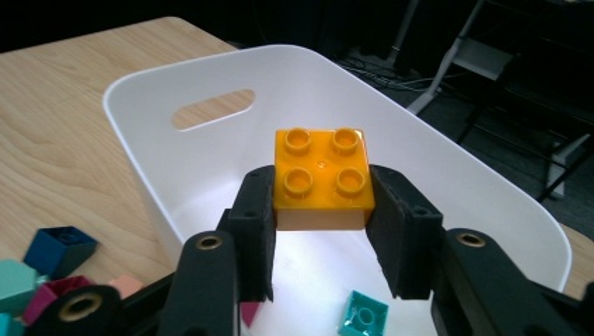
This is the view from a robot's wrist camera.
Nearer to camera: the surface at (167, 182), or the surface at (164, 42)? surface at (167, 182)
Tell me the distance from the viewpoint to the surface at (391, 178). (in mm) Number only. 91
Would the surface at (83, 220) be farther from the viewpoint than the surface at (357, 62)? no
Distance of the surface at (73, 223) from the lens in mm? Number only. 281
So how far away from us is the surface at (220, 252) in this picture in mm? Number only. 64
Estimate how far the surface at (391, 178) lies from the surface at (83, 220) in the physical scene. (in mm) Number only. 303
Roughly how far is the surface at (220, 252) from the surface at (167, 182) in the actual scene in mm? Number only. 233
